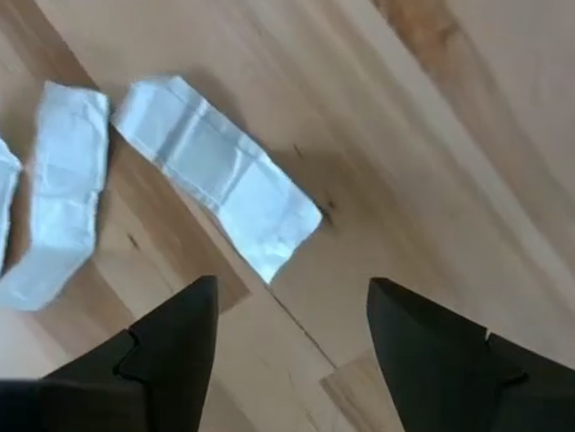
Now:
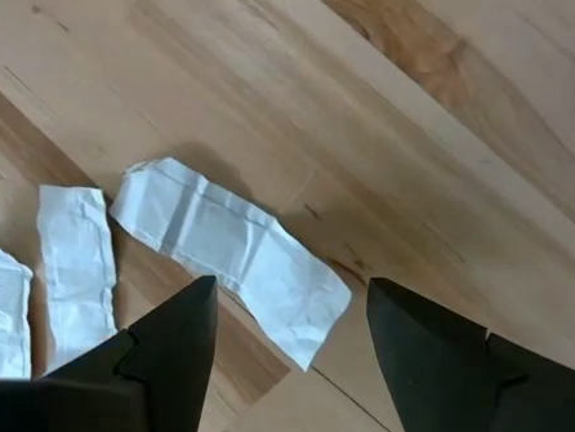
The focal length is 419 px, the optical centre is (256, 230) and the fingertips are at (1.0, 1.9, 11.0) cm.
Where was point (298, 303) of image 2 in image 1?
[272, 225]
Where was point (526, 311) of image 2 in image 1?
[460, 264]
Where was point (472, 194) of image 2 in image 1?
[436, 156]
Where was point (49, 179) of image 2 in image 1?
[55, 78]
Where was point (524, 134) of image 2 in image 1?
[489, 113]
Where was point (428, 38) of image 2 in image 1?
[427, 13]
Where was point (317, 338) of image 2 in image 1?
[284, 255]
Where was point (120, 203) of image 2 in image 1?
[122, 111]
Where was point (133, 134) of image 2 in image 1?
[146, 50]
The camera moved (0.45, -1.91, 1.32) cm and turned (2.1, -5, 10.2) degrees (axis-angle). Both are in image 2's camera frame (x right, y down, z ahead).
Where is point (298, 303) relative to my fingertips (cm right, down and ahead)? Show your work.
Same point in image 1: (272, 225)
Lens distortion: small
Corrected for the turn = (272, 225) rotated by (-2.1, 5, -10.2) degrees = (309, 234)
Parallax in y = 234 − 303 = -69 px
Pixels from centre = 234 − 230 = 4 px
Depth = (focal length × move down − pixels from centre × move ahead) ÷ parallax = (419 × (-1.91) − 4 × 1.32) ÷ (-69) = (-800.29 − 5.28) ÷ (-69) = -805.57 ÷ (-69) = 11.7 cm
Right of the camera = (x − centre x) × depth ÷ focal length = (298 − 256) × 11.7 ÷ 419 = 1.2 cm
Down from the camera = (y − centre y) × depth ÷ focal length = (303 − 230) × 11.7 ÷ 419 = 2.0 cm
From the fingertips = (right, down, depth) − fingertips = (1.2, 2.0, 11.7) − (1.0, 1.9, 11.0) = (0.2, 0.1, 0.7) cm
Between the fingers? maybe
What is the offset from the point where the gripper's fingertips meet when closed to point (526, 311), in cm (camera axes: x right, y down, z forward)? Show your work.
Same point in image 1: (460, 264)
Lens distortion: small
Corrected for the turn = (460, 264) rotated by (-2.1, 5, -10.2) degrees = (512, 240)
Parallax in y = 240 − 311 = -71 px
Pixels from centre = 240 − 230 = 10 px
Depth = (focal length × move down − pixels from centre × move ahead) ÷ parallax = (419 × (-1.91) − 10 × 1.32) ÷ (-71) = (-800.29 − 13.2) ÷ (-71) = -813.49 ÷ (-71) = 11.5 cm
Right of the camera = (x − centre x) × depth ÷ focal length = (526 − 256) × 11.5 ÷ 419 = 7.4 cm
Down from the camera = (y − centre y) × depth ÷ focal length = (311 − 230) × 11.5 ÷ 419 = 2.2 cm
From the fingertips = (right, down, depth) − fingertips = (7.4, 2.2, 11.5) − (1.0, 1.9, 11.0) = (6.4, 0.3, 0.5) cm
Between the fingers? no
